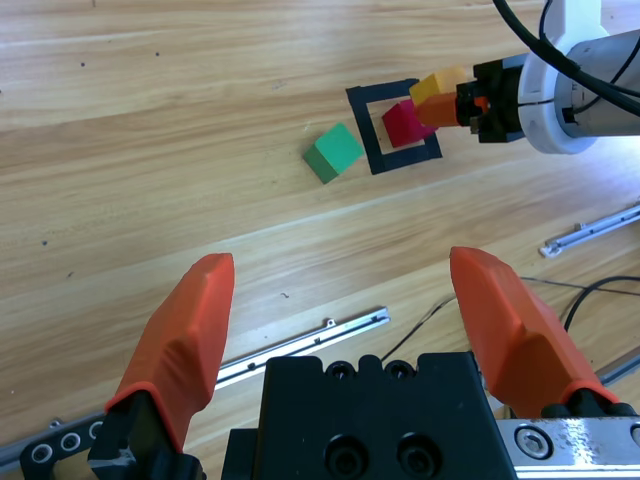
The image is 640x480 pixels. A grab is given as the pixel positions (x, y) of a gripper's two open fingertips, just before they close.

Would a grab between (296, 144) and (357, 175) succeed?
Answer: Yes

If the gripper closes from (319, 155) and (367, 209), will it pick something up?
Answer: No

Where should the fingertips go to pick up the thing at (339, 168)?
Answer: [[307, 134], [349, 179]]

